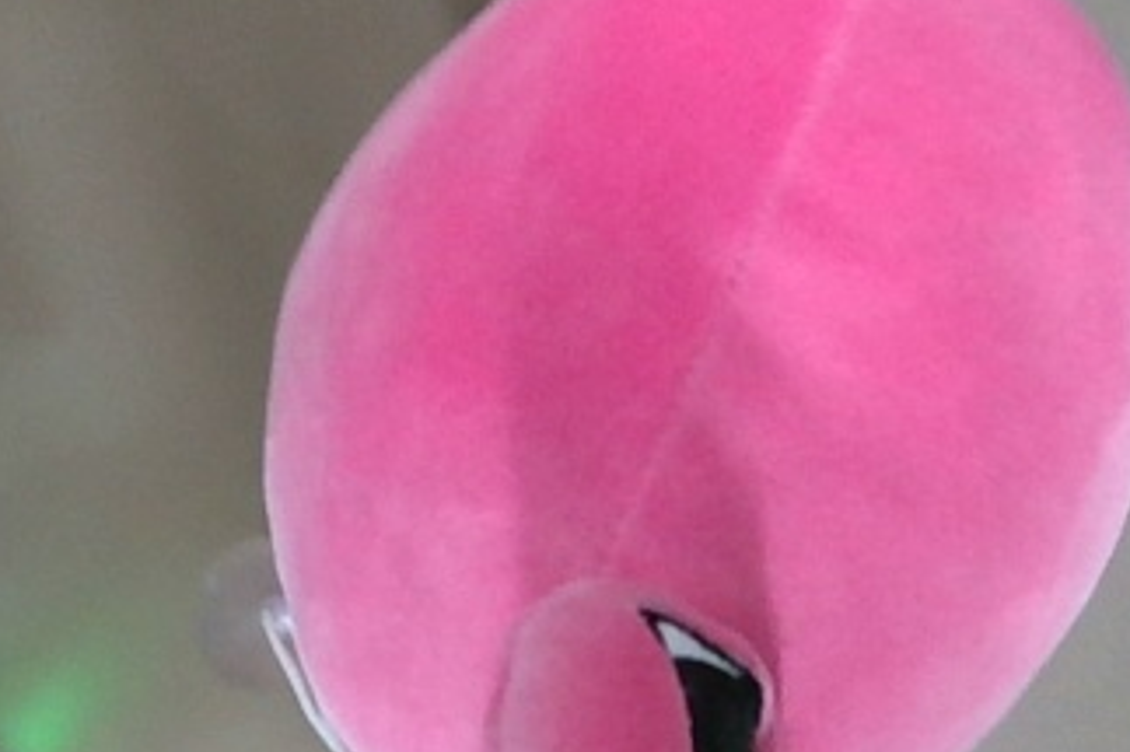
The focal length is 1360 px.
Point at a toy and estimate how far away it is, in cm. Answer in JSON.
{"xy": [729, 327], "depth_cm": 17.2}
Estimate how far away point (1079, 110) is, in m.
0.194
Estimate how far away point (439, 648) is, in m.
0.167
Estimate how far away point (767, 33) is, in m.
0.185
